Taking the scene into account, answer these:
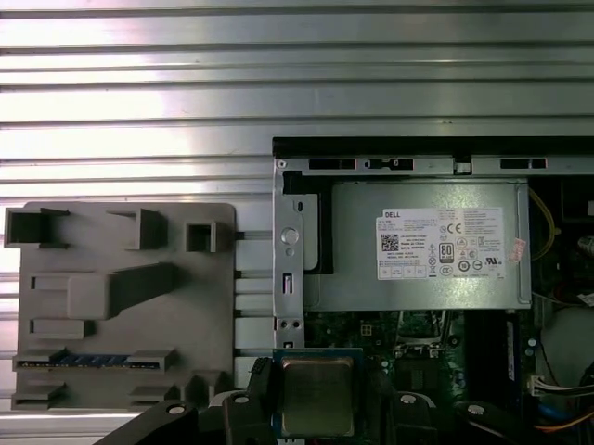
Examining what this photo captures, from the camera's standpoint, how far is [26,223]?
350 millimetres

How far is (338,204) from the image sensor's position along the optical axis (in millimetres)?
221

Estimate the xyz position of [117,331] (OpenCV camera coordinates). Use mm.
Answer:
(-182, 106, 368)

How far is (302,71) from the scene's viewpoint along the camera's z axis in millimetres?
385

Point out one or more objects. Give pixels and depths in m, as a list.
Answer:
- power-supply box (352, 260): 0.220 m
- white printed label (445, 243): 0.221 m

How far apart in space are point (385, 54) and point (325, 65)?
0.065 metres

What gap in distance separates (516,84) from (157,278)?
0.413 metres

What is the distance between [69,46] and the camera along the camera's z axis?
38.7 cm

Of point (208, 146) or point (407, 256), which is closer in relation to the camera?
point (407, 256)

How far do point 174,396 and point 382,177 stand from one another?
11.58 inches

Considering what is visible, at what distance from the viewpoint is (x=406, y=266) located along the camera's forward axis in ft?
0.723

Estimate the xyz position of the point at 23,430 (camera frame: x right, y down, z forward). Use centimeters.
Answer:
(-27.8, 20.7, 37.0)

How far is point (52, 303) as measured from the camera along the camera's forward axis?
1.208 ft

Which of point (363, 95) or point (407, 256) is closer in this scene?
point (407, 256)

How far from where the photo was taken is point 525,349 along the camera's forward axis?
0.352 meters

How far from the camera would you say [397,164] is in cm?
21.3

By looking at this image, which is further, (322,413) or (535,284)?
(535,284)

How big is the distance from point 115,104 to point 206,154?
0.365 feet
